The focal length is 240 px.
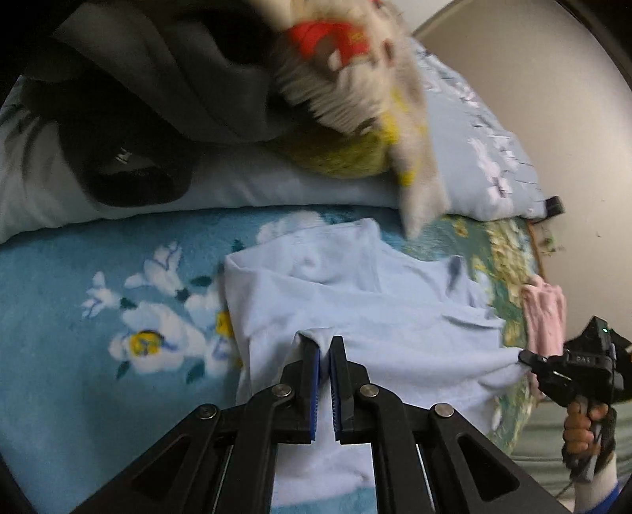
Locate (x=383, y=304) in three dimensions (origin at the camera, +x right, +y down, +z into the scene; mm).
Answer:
(57, 24, 210)

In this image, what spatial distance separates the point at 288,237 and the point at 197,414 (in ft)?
0.477

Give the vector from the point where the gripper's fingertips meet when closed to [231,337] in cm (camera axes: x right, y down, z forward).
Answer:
(-5.8, 0.5, 1.9)

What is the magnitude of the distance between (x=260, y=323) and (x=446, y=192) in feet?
0.947

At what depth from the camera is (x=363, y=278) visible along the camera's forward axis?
0.211m

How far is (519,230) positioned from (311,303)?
0.753 m

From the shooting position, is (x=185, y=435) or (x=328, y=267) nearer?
(x=185, y=435)

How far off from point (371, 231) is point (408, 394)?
151 millimetres

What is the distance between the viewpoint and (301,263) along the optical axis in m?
0.187

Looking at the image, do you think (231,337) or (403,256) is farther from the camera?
(403,256)

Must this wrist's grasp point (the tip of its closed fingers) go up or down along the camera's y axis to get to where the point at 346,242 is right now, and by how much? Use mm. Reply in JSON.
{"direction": "up", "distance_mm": 64}

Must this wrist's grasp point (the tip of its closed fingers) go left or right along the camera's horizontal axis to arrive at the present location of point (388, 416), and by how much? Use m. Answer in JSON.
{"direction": "right", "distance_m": 0.021}

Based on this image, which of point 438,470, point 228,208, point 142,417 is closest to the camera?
point 438,470

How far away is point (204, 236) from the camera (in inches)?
6.34

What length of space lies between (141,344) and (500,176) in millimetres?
653

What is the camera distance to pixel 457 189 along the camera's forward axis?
30.3 cm

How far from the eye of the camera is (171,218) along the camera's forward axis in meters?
0.152

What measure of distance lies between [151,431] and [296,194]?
0.212 metres

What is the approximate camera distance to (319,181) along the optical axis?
198mm

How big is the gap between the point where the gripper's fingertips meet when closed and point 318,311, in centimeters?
4.6

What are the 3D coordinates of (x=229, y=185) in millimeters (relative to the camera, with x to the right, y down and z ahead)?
(-67, -68, 162)

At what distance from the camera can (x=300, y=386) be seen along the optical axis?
83mm

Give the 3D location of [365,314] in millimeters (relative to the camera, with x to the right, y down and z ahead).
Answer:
(37, 30, 196)

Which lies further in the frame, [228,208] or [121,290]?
[228,208]

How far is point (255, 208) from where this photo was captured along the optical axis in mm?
189

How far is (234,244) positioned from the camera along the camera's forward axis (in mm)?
171

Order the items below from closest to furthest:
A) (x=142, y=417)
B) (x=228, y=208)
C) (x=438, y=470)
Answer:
(x=438, y=470), (x=142, y=417), (x=228, y=208)
